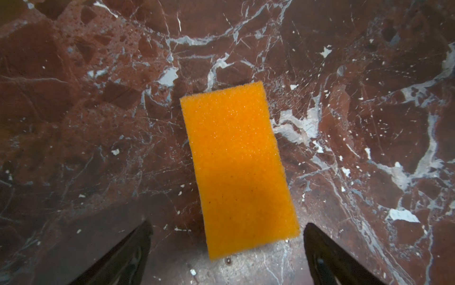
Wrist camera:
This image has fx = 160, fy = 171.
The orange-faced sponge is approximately 2.6 inches in width.
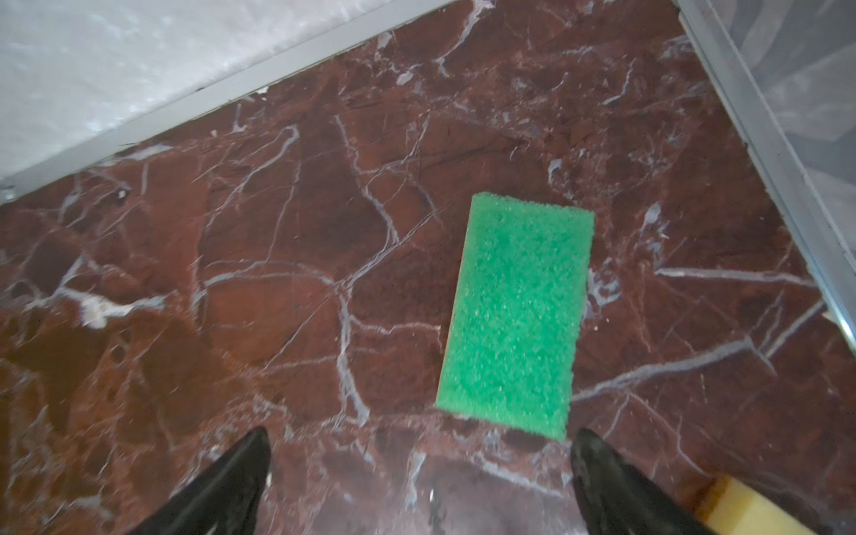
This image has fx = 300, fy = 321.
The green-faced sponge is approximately 2.7 inches in width.
